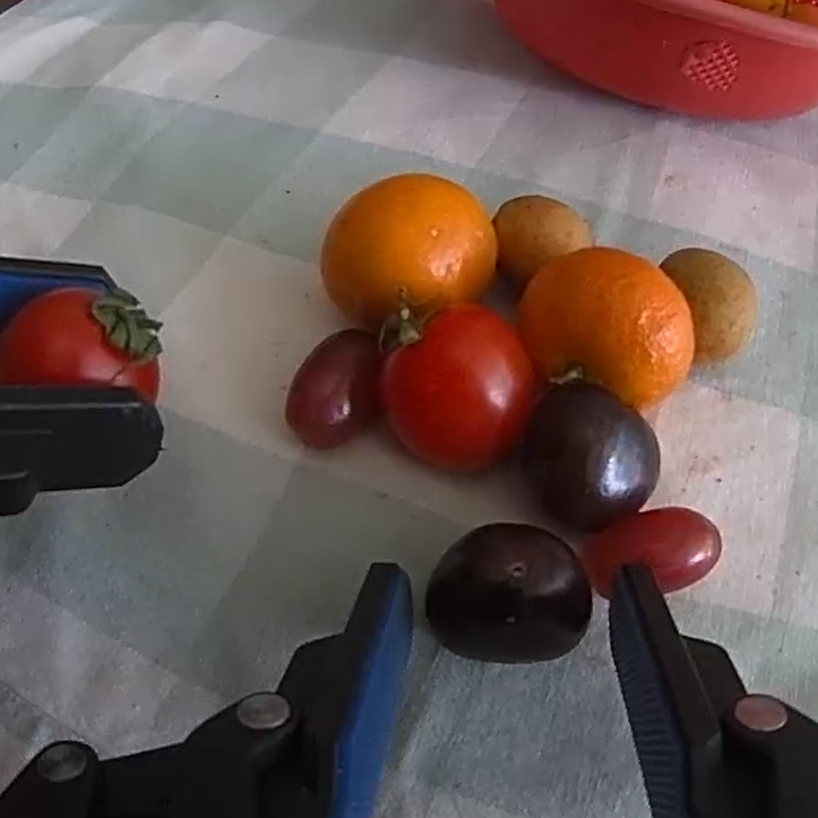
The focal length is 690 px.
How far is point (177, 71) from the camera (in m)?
0.229
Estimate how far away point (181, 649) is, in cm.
12.0
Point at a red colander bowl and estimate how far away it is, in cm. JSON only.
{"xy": [664, 48], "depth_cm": 18.3}
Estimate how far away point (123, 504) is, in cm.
13.6
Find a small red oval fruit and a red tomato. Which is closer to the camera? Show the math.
Small red oval fruit: at (332, 401), depth: about 14.0 cm
Red tomato: at (74, 334), depth: about 9.8 cm
Compare the depths: 9.8 < 14.0
Answer: red tomato
